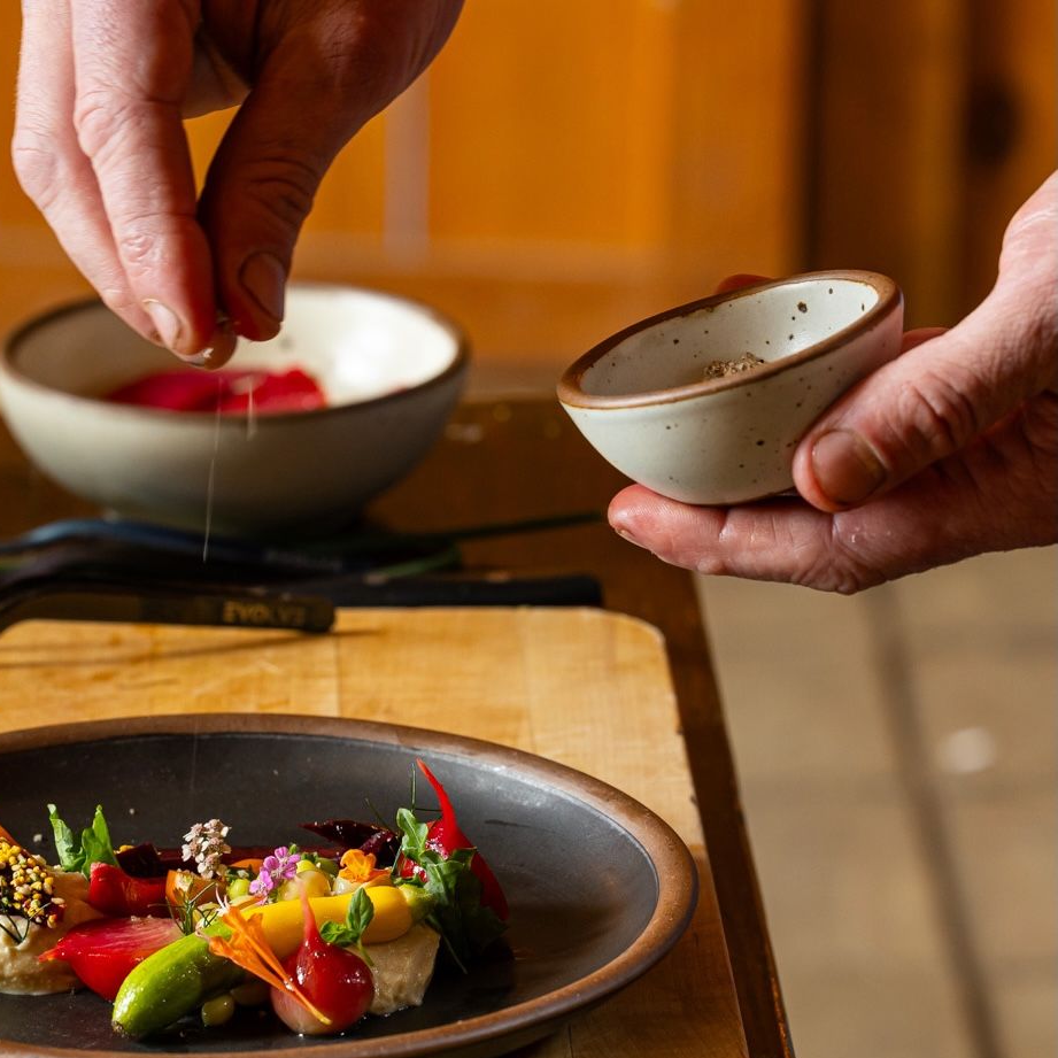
Along the depth axis, the spot at (563, 469) lies beyond the metal utensil at (15, 612) by 21.0 cm.
From the speckled white bowl at (234, 450) to the metal utensil at (15, 612) it is 12.3 cm.
The distance between the lens and the speckled white bowl at (234, 450) is 109.9 cm.
Going straight from the red food in bowl at (223, 392) to the spot at (208, 999) covers 44.5 cm.
The distance between the camera and the red food in bowl at (223, 392) comes out to 117.8 cm.
Of the spot at (208, 999) and the spot at (1029, 965), the one farther from the camera is the spot at (1029, 965).
Relative to the camera, the spot at (67, 368) sits at a depth of 120.7 cm.
